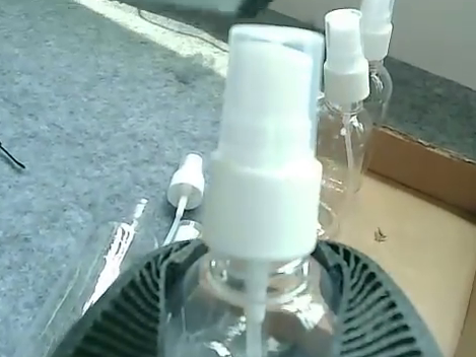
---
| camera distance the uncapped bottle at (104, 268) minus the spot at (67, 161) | -5.7 centimeters |
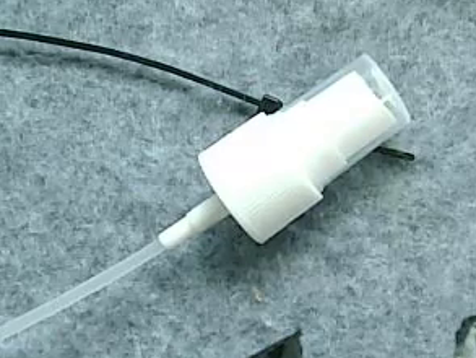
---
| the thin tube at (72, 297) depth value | 17.1 centimeters |
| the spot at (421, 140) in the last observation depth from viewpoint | 15.9 centimeters |
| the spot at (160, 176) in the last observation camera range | 17.3 centimeters |
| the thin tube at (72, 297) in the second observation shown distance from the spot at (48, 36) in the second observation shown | 6.3 centimeters |
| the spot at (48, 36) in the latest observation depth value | 18.7 centimeters |
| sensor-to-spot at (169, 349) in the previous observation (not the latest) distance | 9.0 centimeters |
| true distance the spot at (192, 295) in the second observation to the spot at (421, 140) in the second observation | 6.1 centimeters |
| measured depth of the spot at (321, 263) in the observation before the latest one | 10.7 centimeters |
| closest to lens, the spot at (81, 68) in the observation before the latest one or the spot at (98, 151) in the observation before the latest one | The spot at (98, 151) in the observation before the latest one |
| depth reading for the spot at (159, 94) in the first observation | 39.1 centimeters |
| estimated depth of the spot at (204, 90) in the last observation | 17.5 centimeters |
